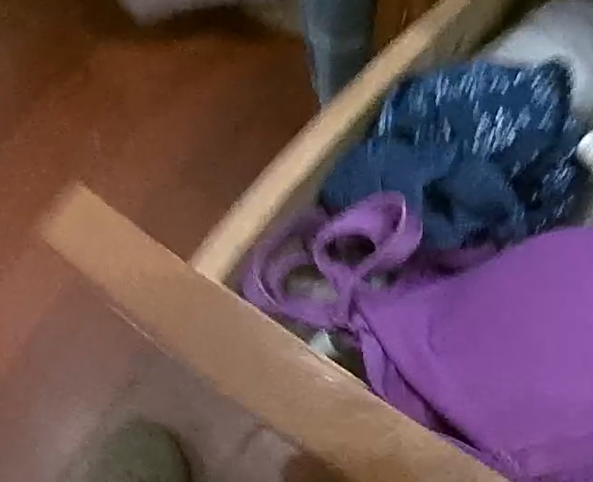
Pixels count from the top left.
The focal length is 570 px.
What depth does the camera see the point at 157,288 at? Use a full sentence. The estimated depth of the point at 157,288 from the camera is 12 centimetres.
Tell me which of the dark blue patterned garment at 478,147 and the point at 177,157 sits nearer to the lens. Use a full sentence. Between the dark blue patterned garment at 478,147 and the point at 177,157, the one that comes first in depth is the dark blue patterned garment at 478,147.
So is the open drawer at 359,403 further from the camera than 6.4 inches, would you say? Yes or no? no
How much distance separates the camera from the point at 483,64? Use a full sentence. The distance from the camera to the point at 483,64 is 19 centimetres.
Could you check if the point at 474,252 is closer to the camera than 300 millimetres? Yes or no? yes
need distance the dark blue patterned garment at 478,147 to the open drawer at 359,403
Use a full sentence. From the dark blue patterned garment at 478,147 to the open drawer at 359,403 it is 11 centimetres.
